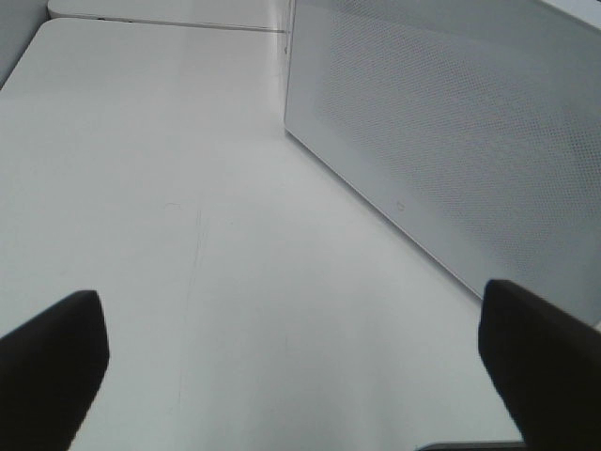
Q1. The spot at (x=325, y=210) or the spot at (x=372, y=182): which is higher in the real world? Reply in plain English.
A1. It's the spot at (x=372, y=182).

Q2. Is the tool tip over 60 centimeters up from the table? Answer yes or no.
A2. No

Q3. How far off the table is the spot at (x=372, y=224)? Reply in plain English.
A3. It's 0.0 centimeters up.

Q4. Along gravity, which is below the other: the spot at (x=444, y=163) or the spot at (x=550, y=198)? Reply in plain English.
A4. It's the spot at (x=444, y=163).

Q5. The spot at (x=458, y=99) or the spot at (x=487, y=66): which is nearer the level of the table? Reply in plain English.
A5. The spot at (x=458, y=99) is lower.

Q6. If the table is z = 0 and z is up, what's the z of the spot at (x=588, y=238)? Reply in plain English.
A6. Its height is 13.5 centimeters.

